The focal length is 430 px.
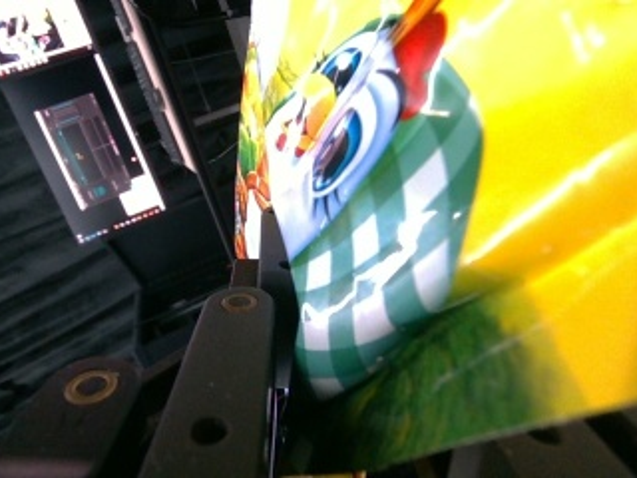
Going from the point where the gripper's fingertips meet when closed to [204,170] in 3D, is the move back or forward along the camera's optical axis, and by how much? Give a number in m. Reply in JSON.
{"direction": "forward", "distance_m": 1.105}

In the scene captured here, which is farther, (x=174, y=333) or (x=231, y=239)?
(x=174, y=333)

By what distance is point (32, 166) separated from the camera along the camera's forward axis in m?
1.996

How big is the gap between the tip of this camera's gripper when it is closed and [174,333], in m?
1.693

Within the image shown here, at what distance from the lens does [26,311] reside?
2.123 m

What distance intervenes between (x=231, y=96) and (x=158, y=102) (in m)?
0.547

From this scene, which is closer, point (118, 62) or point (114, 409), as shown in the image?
point (114, 409)

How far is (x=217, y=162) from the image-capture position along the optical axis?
1924mm

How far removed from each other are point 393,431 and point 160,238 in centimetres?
190.1

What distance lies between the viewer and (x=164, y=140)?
1.684 m

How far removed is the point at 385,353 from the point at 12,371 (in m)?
2.722

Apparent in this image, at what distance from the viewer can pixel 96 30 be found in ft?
5.475

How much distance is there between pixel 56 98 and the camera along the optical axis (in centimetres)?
152.7

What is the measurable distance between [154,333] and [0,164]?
1.160m

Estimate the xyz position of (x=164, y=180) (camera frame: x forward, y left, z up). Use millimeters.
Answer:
(1797, 658, 250)

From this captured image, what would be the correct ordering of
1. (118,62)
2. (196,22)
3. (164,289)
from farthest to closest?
(164,289) → (118,62) → (196,22)

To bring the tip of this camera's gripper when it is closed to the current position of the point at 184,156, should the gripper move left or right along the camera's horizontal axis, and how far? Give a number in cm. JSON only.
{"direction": "left", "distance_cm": 48.5}

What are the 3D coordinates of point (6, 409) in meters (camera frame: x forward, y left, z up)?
(2.172, 1.660, -0.908)

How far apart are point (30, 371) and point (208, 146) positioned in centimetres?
154.0

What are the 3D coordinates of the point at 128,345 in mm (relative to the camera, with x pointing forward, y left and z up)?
(2308, 1049, -588)

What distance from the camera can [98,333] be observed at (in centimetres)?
224.9

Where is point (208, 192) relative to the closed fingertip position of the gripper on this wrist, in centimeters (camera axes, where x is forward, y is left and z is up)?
(110.7, 31.9, 14.2)

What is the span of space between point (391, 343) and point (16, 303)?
258.1 centimetres

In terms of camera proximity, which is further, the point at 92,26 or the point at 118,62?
the point at 118,62

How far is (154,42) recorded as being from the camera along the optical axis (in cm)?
105.4

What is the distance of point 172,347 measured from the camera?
163.1cm

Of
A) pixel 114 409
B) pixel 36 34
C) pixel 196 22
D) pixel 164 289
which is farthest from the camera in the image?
pixel 164 289
